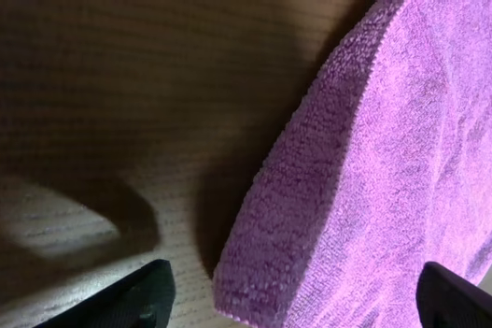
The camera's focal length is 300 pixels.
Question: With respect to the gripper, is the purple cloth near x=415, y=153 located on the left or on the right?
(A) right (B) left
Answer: (A) right

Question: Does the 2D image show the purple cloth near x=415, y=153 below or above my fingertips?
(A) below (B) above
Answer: (B) above

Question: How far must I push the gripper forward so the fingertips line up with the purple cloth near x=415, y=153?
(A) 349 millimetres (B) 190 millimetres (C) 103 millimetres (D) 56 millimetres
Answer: (C) 103 millimetres

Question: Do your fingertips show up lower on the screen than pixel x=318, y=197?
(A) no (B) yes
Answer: (B) yes

